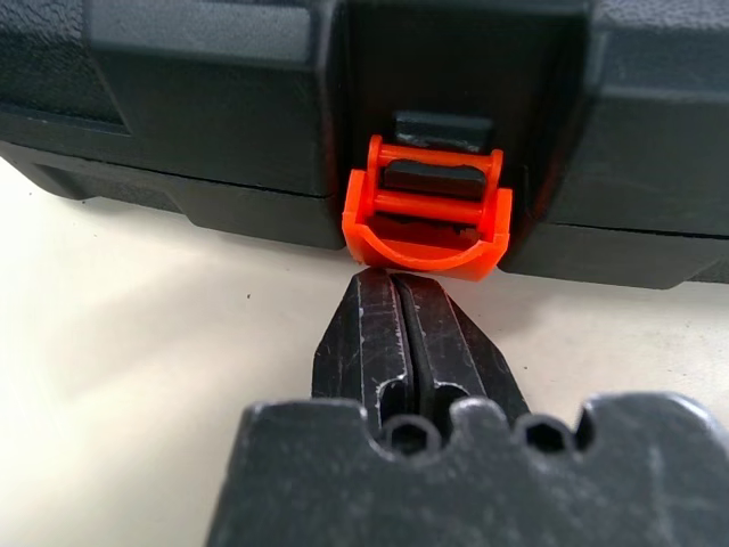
* **depth offset the surface at x=603, y=319 relative to the surface at x=613, y=188:** 34 mm
* **camera depth of the small orange latch located at x=427, y=223:** 81 mm
* **nearer to lens (the surface at x=100, y=301 / the surface at x=505, y=29):** the surface at x=505, y=29
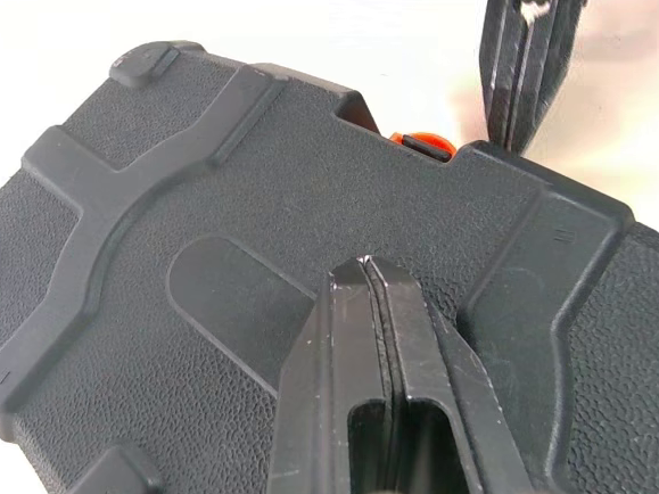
* **depth offset the surface at x=522, y=47 relative to the surface at x=17, y=439:** 21 mm
* **camera depth of the surface at x=172, y=491:** 107 mm
* **nearer to lens (the surface at x=153, y=88 / the textured lid located at x=191, y=203):** the textured lid located at x=191, y=203
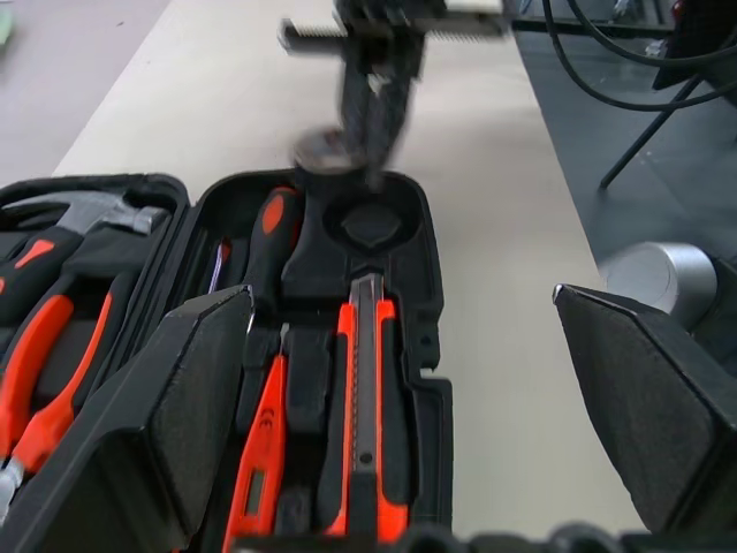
* **camera depth of the surface at x=243, y=277:** 248 mm
* **nearer to lens (the surface at x=99, y=219 / the surface at x=405, y=469):** the surface at x=405, y=469
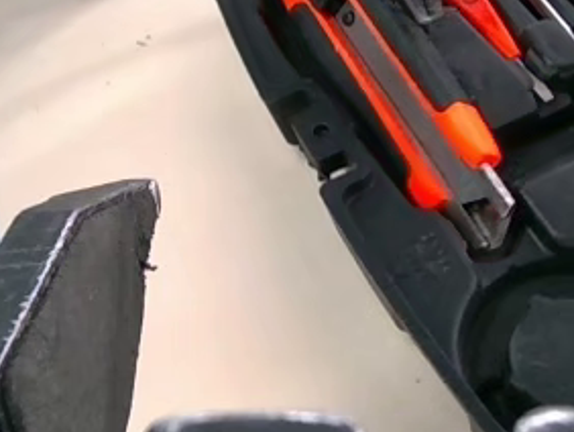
* **camera depth of the surface at x=414, y=145:** 238 mm
* **nearer to lens (the orange-black utility knife located at x=404, y=109 / the surface at x=58, y=388):** the surface at x=58, y=388
